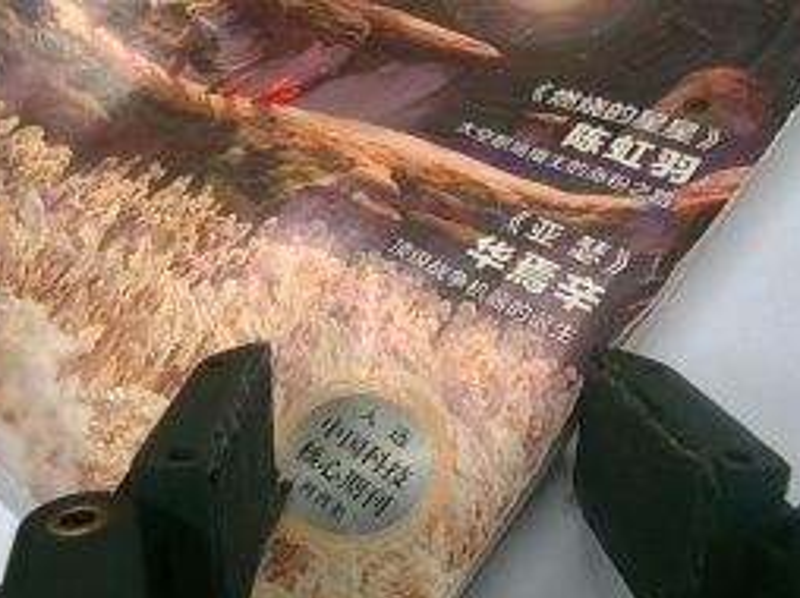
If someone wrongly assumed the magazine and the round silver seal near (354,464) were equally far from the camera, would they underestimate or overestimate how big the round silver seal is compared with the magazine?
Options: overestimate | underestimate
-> overestimate
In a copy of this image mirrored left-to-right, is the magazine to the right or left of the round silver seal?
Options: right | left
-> right
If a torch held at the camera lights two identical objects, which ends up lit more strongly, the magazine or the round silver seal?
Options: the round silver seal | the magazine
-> the round silver seal
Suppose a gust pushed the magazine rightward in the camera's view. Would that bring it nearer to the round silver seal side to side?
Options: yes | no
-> yes
